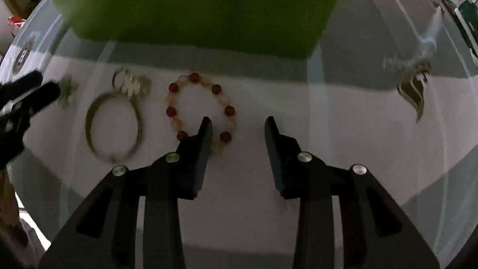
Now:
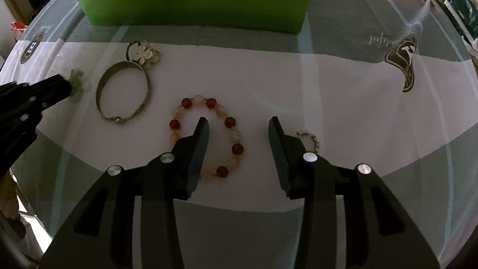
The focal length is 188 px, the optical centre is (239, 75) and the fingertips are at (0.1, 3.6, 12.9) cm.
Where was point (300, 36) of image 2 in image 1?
[310, 62]
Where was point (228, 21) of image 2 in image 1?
[229, 43]
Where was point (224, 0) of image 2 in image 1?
[224, 21]
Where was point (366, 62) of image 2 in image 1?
[379, 91]
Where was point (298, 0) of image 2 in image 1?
[312, 25]
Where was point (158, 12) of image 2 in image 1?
[146, 30]
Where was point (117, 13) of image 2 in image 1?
[104, 29]
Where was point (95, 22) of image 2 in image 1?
[81, 36]
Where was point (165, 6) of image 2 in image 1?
[156, 24]
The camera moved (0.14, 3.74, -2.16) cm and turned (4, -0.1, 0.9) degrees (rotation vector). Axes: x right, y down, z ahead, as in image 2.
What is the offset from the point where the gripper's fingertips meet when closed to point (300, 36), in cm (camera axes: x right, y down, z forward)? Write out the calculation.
In image 1: (310, 62)
Lens distortion: small
With the camera's turn undone = (310, 62) rotated by (-4, 0.1, -0.9) degrees = (310, 74)
Parallax in y = 74 - 36 = 38 px
Pixels from centre = 74 - 75 = -1 px
Depth = (focal length * move down - pixels from centre * move ahead) / parallax = (188 * 3.74 - (-1) * (-2.16)) / 38 = (703.12 - 2.16) / 38 = 700.96 / 38 = 18.4 cm
Right of the camera ~ 6.3 cm
Down from the camera ~ -4.0 cm
From the fingertips = (right, down, depth) - fingertips = (6.3, -4.0, 18.4) - (0.1, 3.6, 12.9) = (6.2, -7.6, 5.5) cm
Would closing now pinch that exact spot? no
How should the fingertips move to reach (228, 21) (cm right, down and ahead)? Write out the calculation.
In image 1: (229, 43)
Lens distortion: small
With the camera's turn undone = (229, 43) rotated by (-4, 0.1, -0.9) degrees = (229, 57)
Parallax in y = 57 - 21 = 36 px
Pixels from centre = 57 - 75 = -18 px
Depth = (focal length * move down - pixels from centre * move ahead) / parallax = (188 * 3.74 - (-18) * (-2.16)) / 36 = (703.12 - 38.88) / 36 = 664.24 / 36 = 18.5 cm
Right of the camera = (x - centre x) * depth / focal length = (228 - 239) * 18.5 / 188 = -1.1 cm
Down from the camera = (y - centre y) * depth / focal length = (21 - 75) * 18.5 / 188 = -5.3 cm
From the fingertips = (right, down, depth) - fingertips = (-1.1, -5.3, 18.5) - (0.1, 3.6, 12.9) = (-1.2, -8.9, 5.6) cm
Would closing now pinch that exact spot? no
